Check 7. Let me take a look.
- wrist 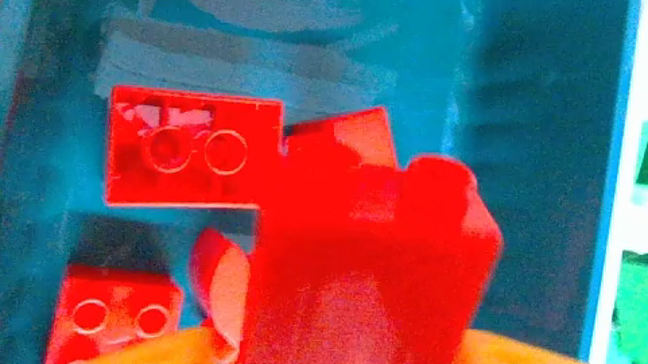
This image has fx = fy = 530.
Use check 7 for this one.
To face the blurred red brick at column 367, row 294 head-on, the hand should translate 0.005 meters to the right and 0.020 meters up.
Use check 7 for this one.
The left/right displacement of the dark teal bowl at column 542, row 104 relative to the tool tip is 0.074 meters to the right.
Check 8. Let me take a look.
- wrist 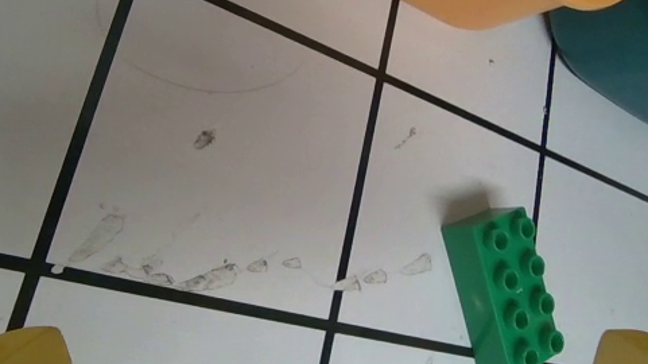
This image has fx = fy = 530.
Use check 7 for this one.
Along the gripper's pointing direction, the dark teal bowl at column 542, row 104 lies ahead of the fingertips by 0.105 meters.
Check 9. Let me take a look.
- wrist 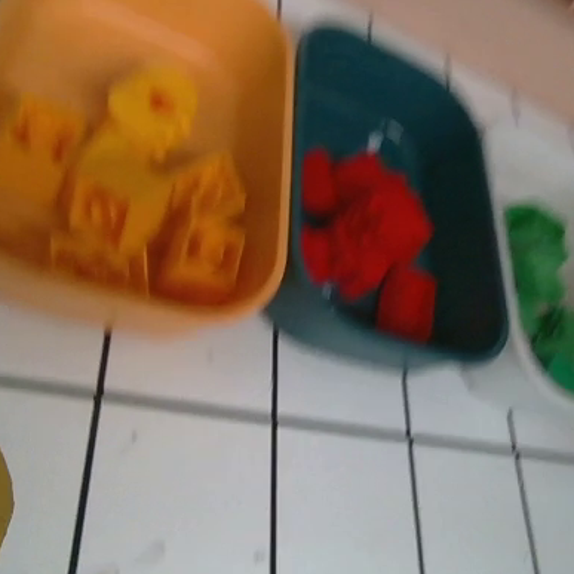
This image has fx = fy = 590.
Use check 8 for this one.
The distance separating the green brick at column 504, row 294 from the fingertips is 0.138 meters.
